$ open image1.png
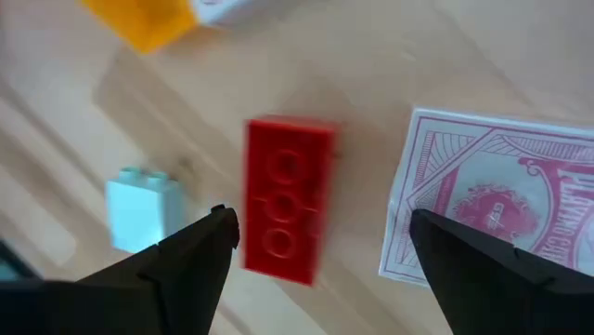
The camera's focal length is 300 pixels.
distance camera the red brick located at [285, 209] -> 11.7 cm.
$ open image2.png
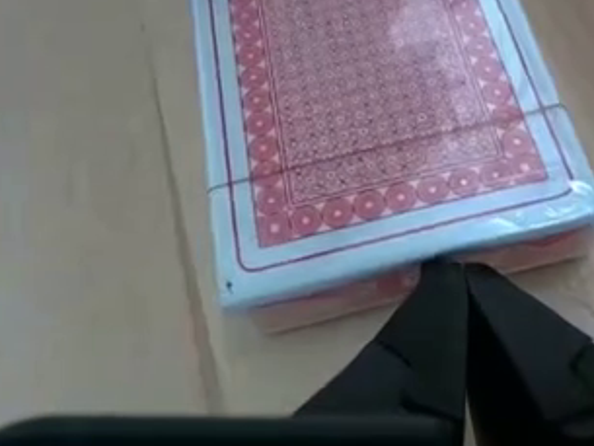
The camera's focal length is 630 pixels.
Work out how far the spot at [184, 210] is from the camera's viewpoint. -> 14.0 cm.
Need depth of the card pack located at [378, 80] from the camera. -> 11.9 cm.
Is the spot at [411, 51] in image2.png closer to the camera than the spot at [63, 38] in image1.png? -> Yes.
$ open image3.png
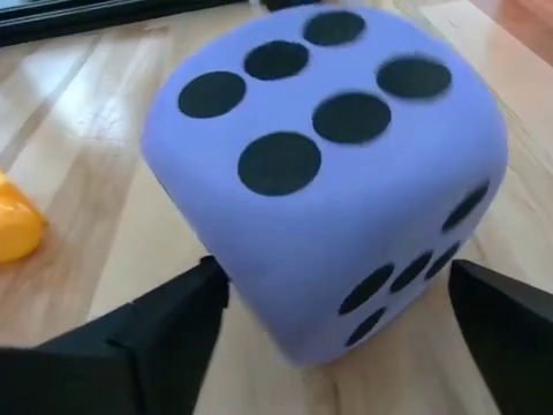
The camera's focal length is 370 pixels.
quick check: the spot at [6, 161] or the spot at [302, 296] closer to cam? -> The spot at [302, 296].
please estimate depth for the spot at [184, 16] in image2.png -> 16.2 cm.
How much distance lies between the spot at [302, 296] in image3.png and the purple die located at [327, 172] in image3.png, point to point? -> 2.6 cm.
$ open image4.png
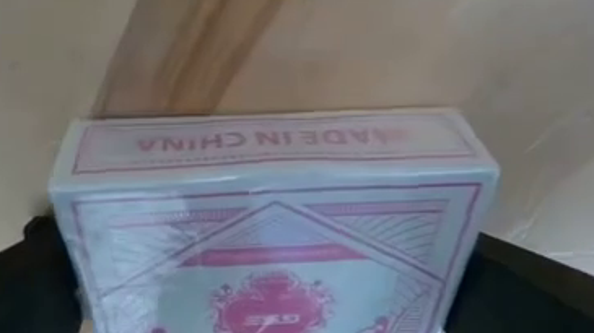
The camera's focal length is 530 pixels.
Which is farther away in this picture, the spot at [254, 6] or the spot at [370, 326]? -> The spot at [370, 326].
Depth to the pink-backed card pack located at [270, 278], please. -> 8.8 cm.
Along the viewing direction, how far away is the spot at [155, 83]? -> 7.7 cm.
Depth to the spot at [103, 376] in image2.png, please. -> 12.9 cm.
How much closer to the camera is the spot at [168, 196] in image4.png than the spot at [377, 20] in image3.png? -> 2.9 cm.
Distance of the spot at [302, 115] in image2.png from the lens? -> 12.0 cm.
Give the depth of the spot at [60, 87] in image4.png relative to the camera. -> 7.4 cm.
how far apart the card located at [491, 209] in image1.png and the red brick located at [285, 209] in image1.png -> 7.9 cm.
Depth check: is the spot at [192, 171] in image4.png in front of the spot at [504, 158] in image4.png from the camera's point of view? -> Yes.
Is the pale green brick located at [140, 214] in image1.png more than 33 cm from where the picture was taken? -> No.
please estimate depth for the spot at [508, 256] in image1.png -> 6.9 cm.
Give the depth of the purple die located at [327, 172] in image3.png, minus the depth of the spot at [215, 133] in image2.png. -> -4.5 cm.
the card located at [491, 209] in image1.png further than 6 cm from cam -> Yes.
